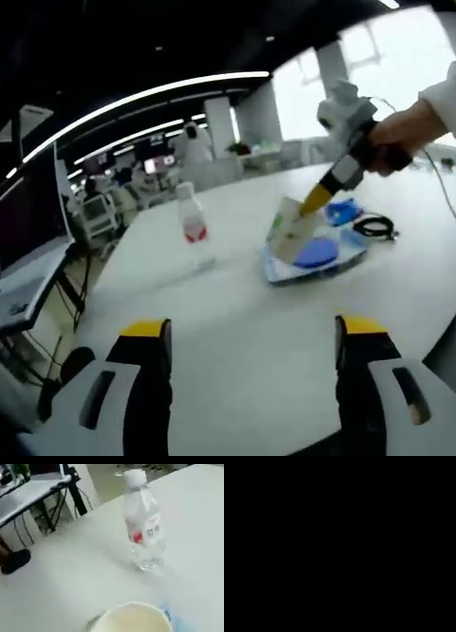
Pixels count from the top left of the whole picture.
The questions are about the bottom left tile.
Tell me the distance from the viewpoint to the point at (101, 566).
[A] 370 mm
[B] 36 mm
[C] 78 mm
[D] 170 mm
A
How far into the scene is the point at (55, 616), counting from the camera?
[A] 290 mm
[B] 142 mm
A
I'm wondering how far the point at (101, 566) is from the point at (58, 538).
[A] 105 mm
[B] 419 mm
[C] 210 mm
C
closer one? the point at (79, 562) / the point at (53, 482)
[A] the point at (53, 482)
[B] the point at (79, 562)
B
Depth check: which is nearer the camera, the point at (143, 472) or the point at (58, 538)?
[A] the point at (58, 538)
[B] the point at (143, 472)
B
